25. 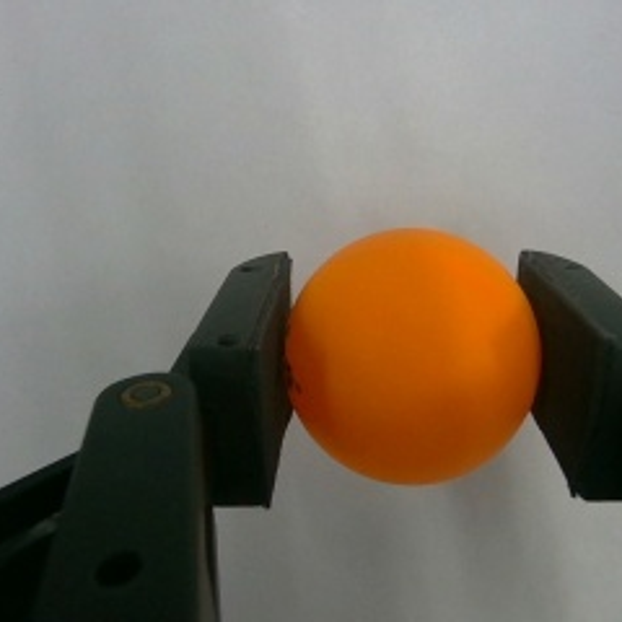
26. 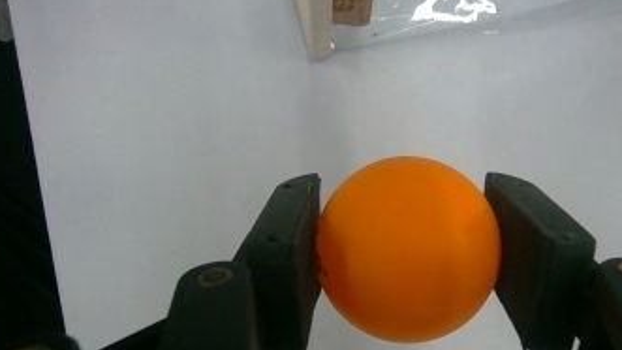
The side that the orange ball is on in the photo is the right.
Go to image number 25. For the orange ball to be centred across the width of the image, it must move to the left.
